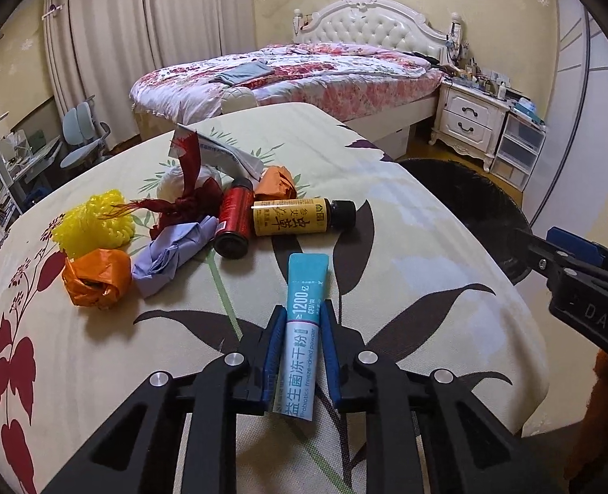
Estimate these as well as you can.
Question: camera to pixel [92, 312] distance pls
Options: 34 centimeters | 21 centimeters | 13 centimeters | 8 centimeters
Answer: 13 centimeters

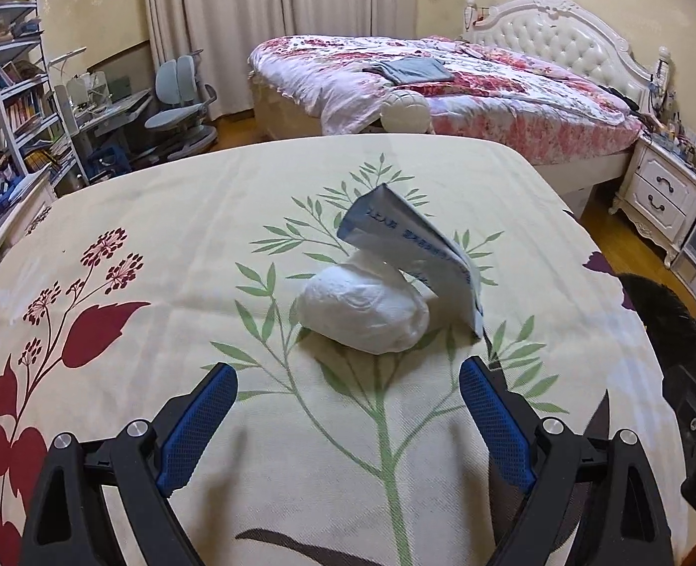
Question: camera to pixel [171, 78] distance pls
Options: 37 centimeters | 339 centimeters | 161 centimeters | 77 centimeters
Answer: 161 centimeters

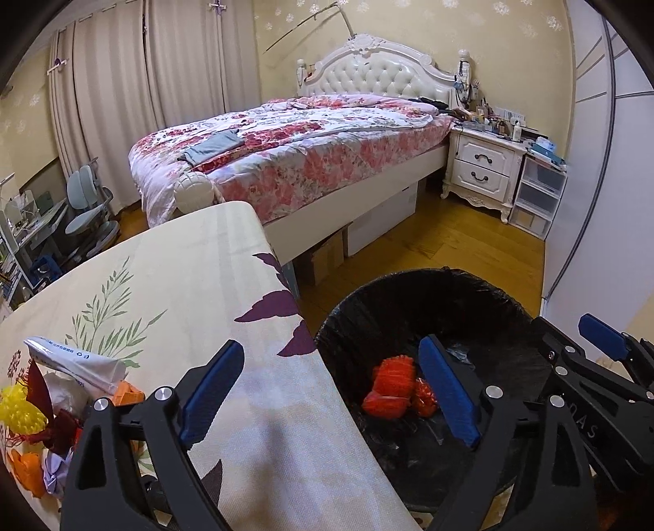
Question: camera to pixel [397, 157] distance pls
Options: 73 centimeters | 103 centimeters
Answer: 103 centimeters

